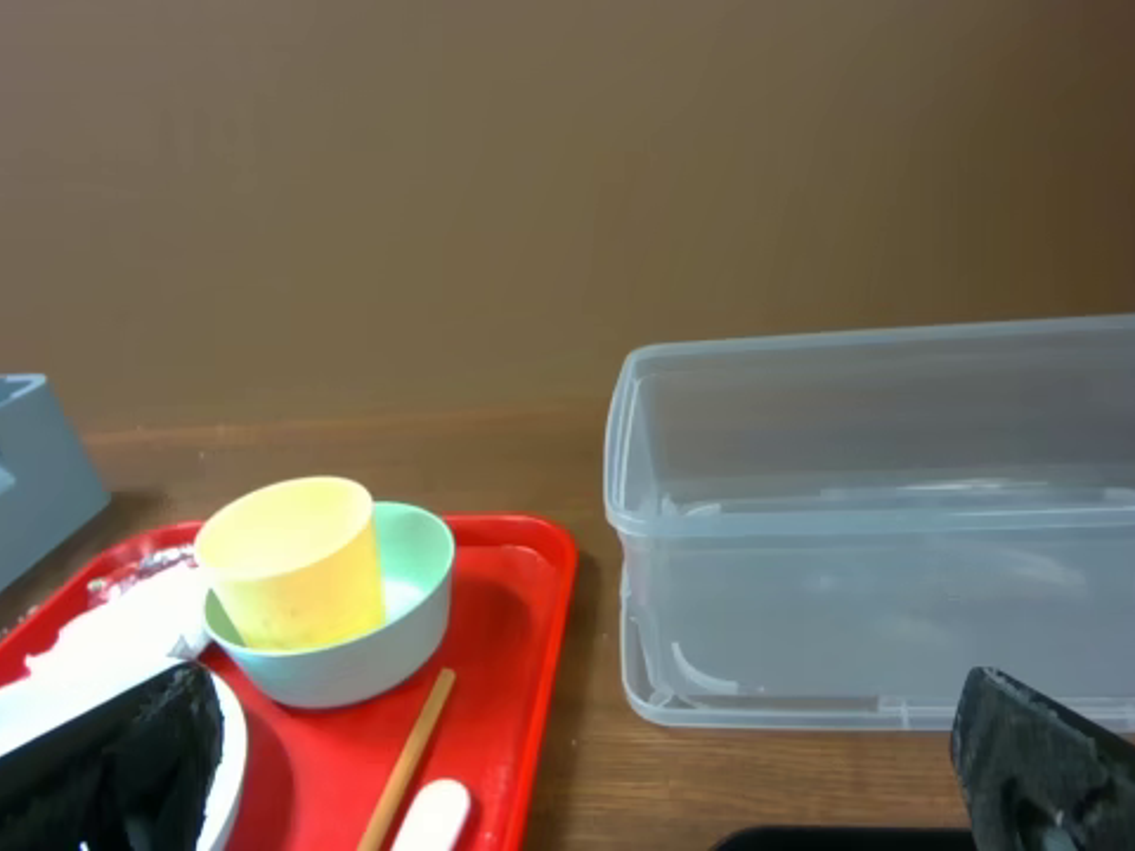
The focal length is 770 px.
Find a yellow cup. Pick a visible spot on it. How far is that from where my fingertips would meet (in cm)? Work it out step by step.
Where the fingertips would meet: at (584, 704), depth ≈ 9.5 cm
Yellow cup: at (287, 615), depth ≈ 31.2 cm
Forward = object depth − fingertip depth = 31.2 − 9.5 = 21.7 cm
Right of the fingertips ≈ -12.2 cm
Down from the fingertips ≈ 4.4 cm
Straight-line distance = √(forward² + right² + down²) = √(21.7² + (-12.2)² + 4.4²) = 25.3 cm
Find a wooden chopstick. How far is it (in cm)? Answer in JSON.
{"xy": [386, 807], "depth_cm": 29.3}
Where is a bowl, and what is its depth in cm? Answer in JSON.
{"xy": [322, 677], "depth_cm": 32.5}
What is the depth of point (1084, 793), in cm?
7.1
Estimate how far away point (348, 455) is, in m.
0.593
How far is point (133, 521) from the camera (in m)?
0.532
